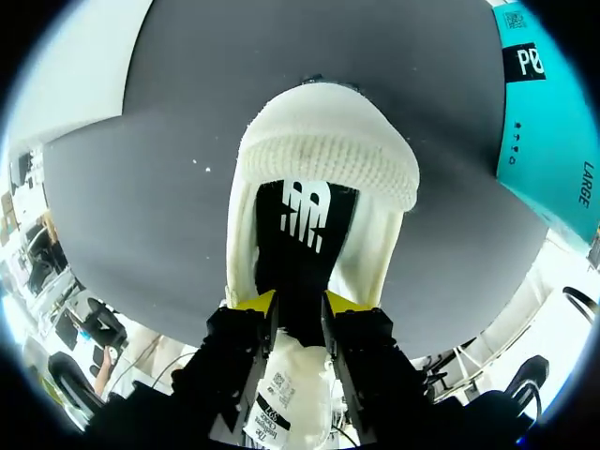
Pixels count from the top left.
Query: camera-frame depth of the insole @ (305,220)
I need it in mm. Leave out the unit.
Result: 127
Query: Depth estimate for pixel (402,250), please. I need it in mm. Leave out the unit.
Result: 182
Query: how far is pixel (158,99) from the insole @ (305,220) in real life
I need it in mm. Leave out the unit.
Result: 168
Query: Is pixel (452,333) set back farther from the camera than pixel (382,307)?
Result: yes
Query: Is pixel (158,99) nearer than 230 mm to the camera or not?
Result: yes
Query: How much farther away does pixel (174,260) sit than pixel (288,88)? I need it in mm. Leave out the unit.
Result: 70
